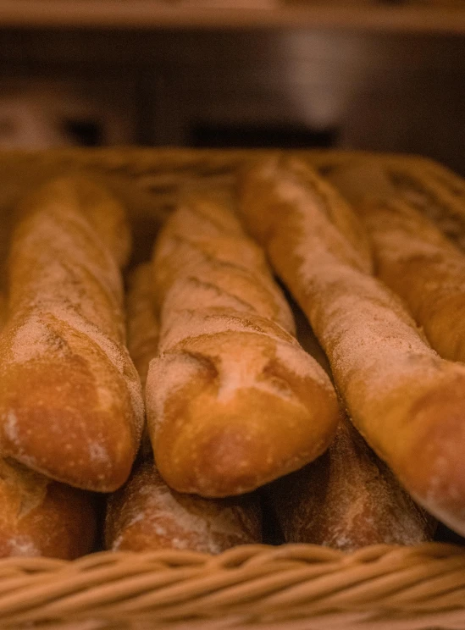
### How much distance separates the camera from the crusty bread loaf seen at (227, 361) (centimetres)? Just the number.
50.1

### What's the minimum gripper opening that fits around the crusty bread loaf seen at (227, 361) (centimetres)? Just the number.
7.8

